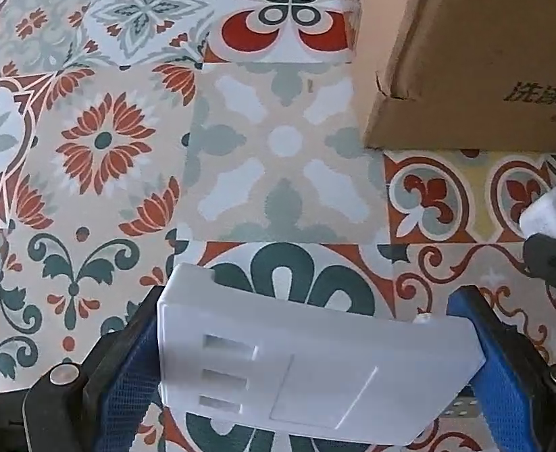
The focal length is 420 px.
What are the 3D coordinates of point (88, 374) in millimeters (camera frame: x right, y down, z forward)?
(-40, 32, 78)

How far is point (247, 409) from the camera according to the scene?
10.6 cm

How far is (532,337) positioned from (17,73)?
321 mm

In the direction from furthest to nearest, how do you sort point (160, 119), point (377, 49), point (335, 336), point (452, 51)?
point (160, 119) → point (377, 49) → point (452, 51) → point (335, 336)

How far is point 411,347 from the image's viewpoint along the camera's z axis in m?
0.091

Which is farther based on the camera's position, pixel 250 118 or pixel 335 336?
pixel 250 118

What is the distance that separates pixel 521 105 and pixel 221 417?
160mm

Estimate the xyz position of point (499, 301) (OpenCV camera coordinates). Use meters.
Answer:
(0.096, 0.036, 0.162)

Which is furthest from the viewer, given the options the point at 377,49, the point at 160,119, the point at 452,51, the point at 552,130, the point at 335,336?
the point at 160,119

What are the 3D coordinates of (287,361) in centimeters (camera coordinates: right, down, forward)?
(0.2, 3.2, 9.5)

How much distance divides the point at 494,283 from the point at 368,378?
0.103 meters

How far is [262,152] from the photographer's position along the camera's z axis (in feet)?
0.624

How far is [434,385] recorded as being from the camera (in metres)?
0.094

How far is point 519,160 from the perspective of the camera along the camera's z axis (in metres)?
0.186

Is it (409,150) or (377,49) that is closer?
(377,49)

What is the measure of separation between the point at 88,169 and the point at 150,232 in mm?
49

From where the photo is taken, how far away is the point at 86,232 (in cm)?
17.8

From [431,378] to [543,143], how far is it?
15.0 centimetres

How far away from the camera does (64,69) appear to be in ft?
0.699

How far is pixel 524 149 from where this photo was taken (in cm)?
18.3

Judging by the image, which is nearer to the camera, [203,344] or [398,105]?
[203,344]

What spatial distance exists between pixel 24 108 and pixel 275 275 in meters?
0.175

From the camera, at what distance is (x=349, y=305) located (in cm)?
16.5
